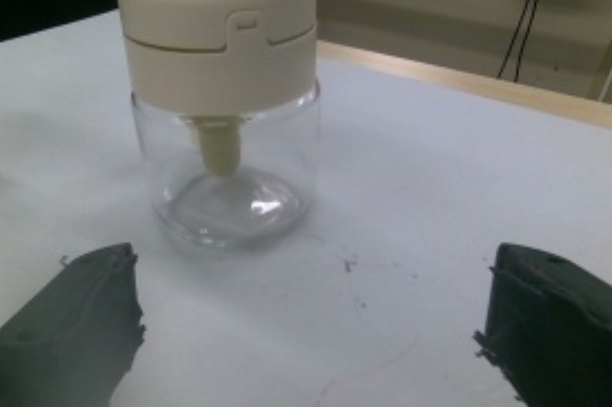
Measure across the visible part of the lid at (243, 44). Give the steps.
Physical span ≈ 7.2 cm
Edge pixels: (127, 44), (314, 44)
Apparent span = 314 - 127 = 187 px
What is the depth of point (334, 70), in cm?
41.4
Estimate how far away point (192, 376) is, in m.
0.175
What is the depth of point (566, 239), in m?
0.233
